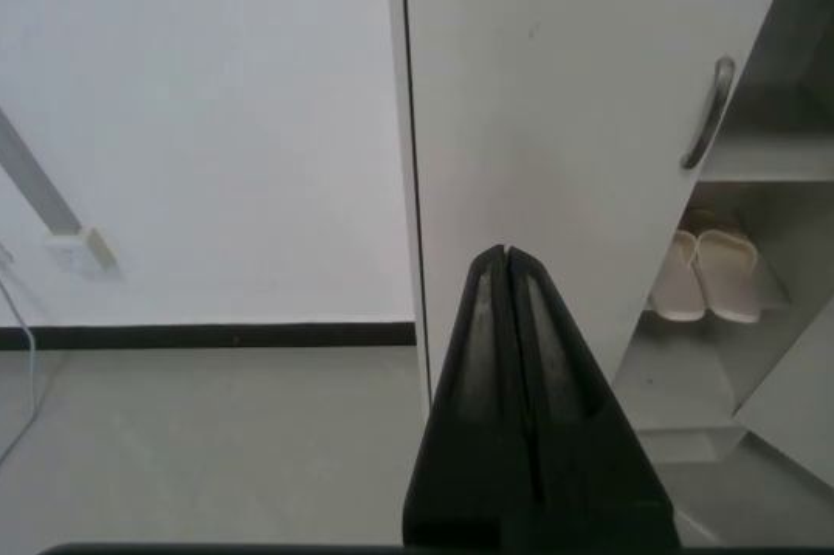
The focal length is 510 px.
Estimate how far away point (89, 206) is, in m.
0.741
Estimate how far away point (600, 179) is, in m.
0.407
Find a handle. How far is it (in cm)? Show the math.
Pixel: (712, 120)
Opposite edges: (692, 168), (730, 58)
Size in the image = sqrt((730 - 692)^2 + (168 - 58)^2) = 116 px
Real size: about 8.4 cm
Distance from the camera = focal length * real size / size in the image = 510 * 8.4 / 116 = 36.9 cm
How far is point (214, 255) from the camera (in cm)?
81.1
